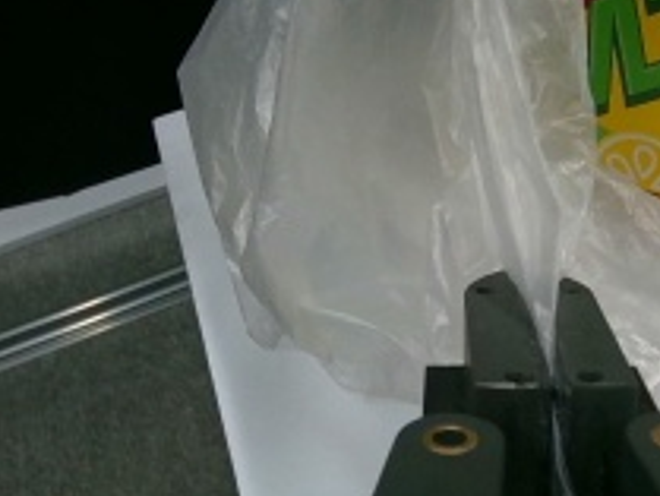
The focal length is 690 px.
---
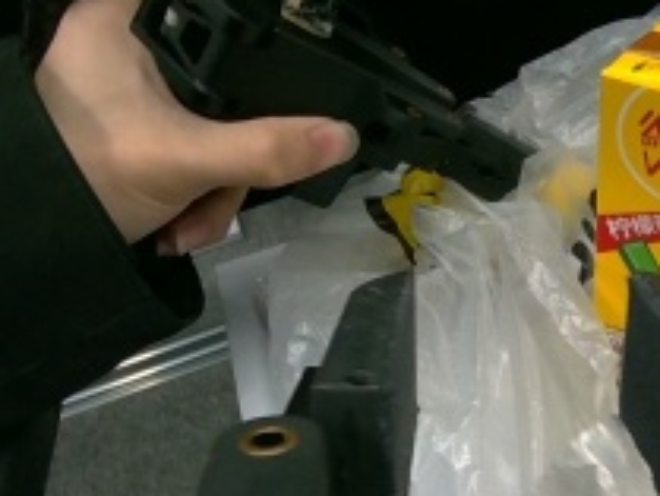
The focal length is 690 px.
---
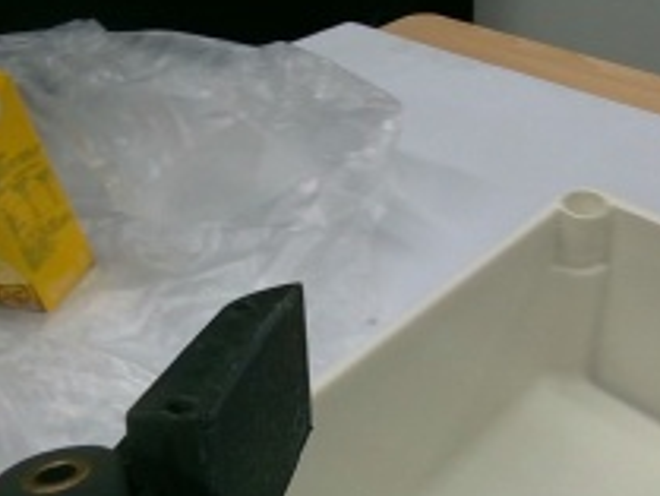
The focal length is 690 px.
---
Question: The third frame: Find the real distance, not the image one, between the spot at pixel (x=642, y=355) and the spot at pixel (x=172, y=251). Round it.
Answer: 25 centimeters

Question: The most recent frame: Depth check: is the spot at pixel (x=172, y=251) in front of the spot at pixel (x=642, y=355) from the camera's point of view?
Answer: No

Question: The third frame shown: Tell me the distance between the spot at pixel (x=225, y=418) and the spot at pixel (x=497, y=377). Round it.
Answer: 19 centimeters

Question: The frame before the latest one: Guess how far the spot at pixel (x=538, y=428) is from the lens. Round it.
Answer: 19 centimeters

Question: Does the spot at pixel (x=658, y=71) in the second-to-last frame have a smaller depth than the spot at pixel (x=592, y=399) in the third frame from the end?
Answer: No

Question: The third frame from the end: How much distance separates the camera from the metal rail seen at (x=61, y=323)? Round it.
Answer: 126 centimeters

